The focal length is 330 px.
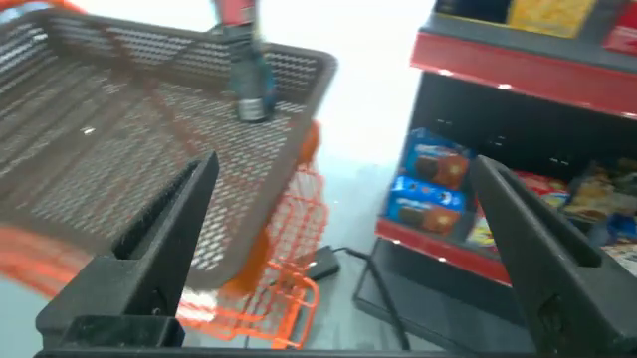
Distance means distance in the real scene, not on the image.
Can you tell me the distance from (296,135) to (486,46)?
0.231 metres

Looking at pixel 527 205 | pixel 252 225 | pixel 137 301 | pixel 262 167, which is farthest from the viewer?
pixel 262 167

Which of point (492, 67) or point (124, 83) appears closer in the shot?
point (492, 67)

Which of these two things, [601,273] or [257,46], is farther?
[257,46]

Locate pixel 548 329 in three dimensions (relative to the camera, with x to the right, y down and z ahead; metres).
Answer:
(0.060, 0.038, 0.083)

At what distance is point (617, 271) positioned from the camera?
7.7 centimetres

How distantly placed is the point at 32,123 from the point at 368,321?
901 mm

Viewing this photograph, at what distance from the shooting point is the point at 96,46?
51.6 cm

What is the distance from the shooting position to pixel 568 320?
3.02 inches

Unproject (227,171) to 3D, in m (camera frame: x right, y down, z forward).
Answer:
(-0.112, -0.015, 0.408)

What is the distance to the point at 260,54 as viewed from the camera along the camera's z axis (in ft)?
1.266

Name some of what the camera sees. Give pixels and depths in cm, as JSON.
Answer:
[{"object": "basket", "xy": [109, 149], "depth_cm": 42.9}]

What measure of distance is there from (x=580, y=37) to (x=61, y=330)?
0.481 meters

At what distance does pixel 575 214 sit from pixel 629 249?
0.087 meters

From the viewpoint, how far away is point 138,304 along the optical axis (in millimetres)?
70

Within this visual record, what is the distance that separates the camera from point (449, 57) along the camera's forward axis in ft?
1.206

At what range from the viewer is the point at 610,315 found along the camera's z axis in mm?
67

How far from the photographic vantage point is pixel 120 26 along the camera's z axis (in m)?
0.483
